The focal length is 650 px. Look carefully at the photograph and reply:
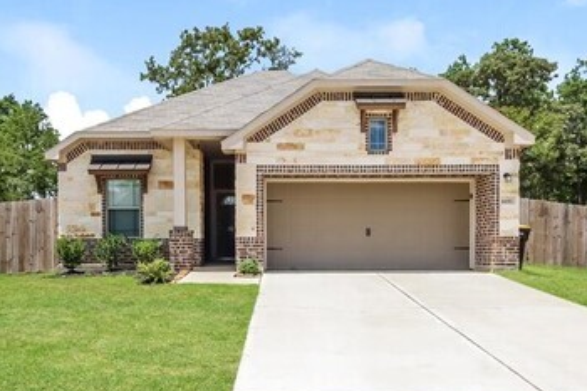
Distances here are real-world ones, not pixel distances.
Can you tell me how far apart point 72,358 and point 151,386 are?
5.04 ft

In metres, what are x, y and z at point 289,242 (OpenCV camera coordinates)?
(-0.11, 1.15, 16.68)

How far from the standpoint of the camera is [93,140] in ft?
53.7

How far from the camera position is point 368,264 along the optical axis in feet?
54.7

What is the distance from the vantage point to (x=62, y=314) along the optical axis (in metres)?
9.84

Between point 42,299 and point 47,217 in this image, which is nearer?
point 42,299

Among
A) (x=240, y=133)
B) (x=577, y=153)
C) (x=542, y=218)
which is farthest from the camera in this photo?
(x=577, y=153)

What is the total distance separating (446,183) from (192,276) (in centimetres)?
671

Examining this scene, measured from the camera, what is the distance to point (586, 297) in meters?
11.8

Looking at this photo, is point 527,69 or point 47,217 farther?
point 527,69

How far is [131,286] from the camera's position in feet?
43.4

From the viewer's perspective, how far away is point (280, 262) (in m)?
16.7

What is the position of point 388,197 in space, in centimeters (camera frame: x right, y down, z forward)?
(237, 2, 1658)

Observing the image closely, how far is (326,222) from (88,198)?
237 inches

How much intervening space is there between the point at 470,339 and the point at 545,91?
122 feet

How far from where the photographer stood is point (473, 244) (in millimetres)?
16180

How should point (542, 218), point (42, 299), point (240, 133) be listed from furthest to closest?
1. point (542, 218)
2. point (240, 133)
3. point (42, 299)

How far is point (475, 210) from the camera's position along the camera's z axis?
16.3 metres

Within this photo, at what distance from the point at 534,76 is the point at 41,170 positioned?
35264mm

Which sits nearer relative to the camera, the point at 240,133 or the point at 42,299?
the point at 42,299

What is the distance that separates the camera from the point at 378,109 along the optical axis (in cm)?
1502

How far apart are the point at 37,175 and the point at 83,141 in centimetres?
3481

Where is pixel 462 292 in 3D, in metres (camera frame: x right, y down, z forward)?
(3.07, 1.75, 12.30)
